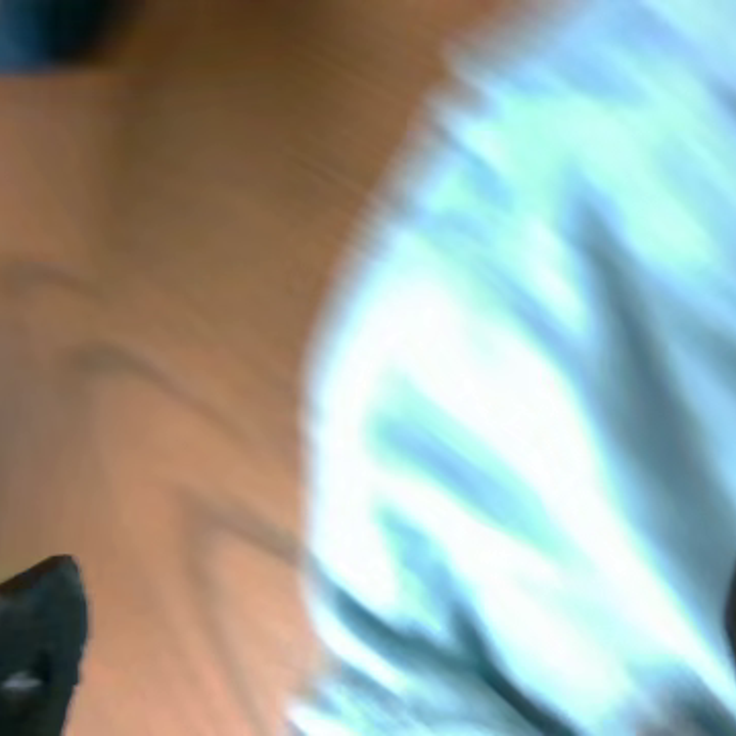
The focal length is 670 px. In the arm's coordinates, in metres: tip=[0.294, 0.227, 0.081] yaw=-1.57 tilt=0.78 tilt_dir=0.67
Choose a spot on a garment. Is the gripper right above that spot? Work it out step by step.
Garment: at (690, 340)
Spot straight below the gripper: (587, 548)
Offset right in the picture ≈ 0.028 m
Offset up in the picture ≈ 0.053 m
Picture right, in the arm's axes = (cos(yaw), sin(yaw)) = (cos(-1.57), sin(-1.57)) = (0.001, -1.000)
Picture up, in the arm's axes = (-sin(yaw), cos(yaw)) = (1.000, 0.001)
Move = offset right × picture right + offset up × picture up = 0.028 × (0.001, -1.000) + 0.053 × (1.000, 0.001) = (0.053, -0.028) m
New position = tip + move = (0.294, 0.227) + (0.053, -0.028) = (0.347, 0.199) m
Distance to move = √(0.053² + (-0.028)²) = 0.060 m
Lined up (within 0.02 m)? 0.060 ≥ 0.02, so no
